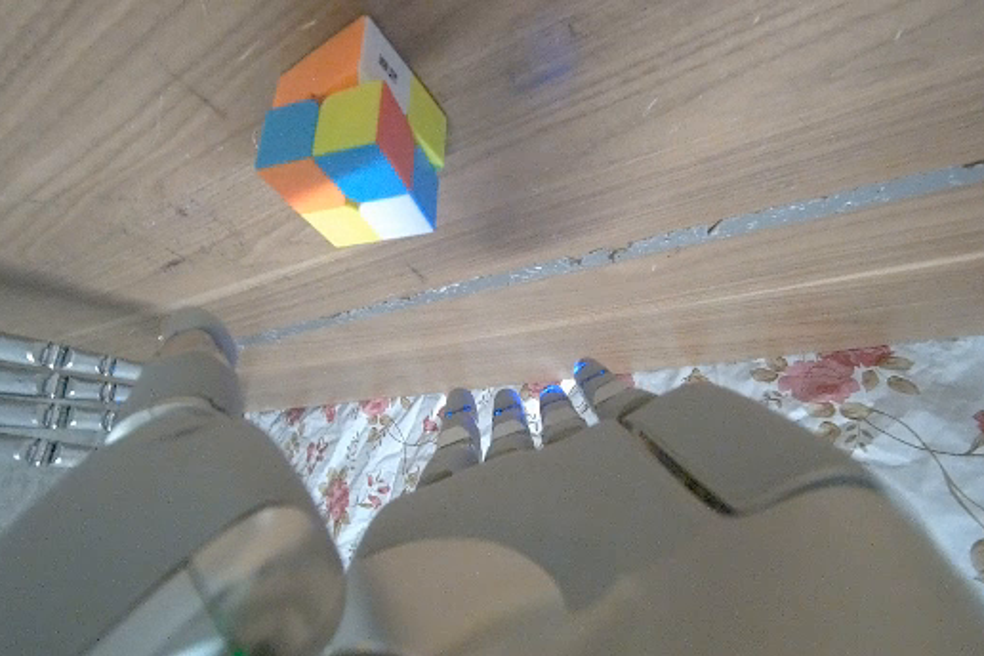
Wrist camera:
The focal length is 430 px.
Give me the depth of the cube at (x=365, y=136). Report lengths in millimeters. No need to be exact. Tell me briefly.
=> 140 millimetres.
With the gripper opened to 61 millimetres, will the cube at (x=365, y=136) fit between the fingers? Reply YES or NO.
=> YES
